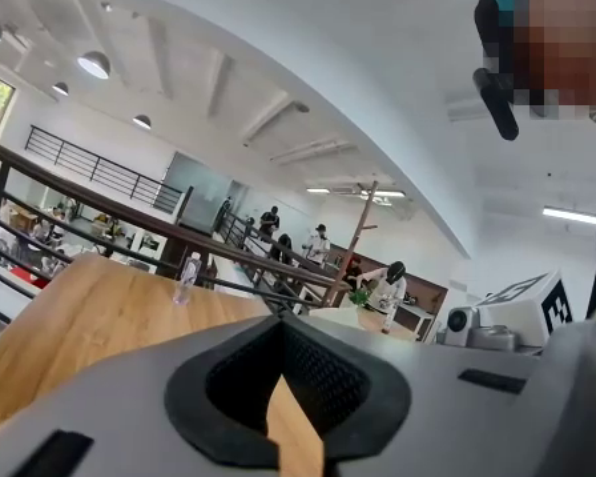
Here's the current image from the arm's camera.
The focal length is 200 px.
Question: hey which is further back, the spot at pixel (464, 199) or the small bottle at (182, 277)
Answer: The spot at pixel (464, 199), it's more distant.

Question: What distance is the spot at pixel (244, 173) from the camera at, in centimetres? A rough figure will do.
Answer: 645 centimetres, roughly.

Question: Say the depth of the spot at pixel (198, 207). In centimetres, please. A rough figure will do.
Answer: Roughly 653 centimetres.

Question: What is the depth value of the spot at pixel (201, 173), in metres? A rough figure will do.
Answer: I'd estimate 6.34 metres.

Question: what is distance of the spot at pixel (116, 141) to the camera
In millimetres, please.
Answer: It's about 4223 millimetres away.

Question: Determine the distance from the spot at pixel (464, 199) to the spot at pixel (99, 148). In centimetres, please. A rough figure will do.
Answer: About 879 centimetres.

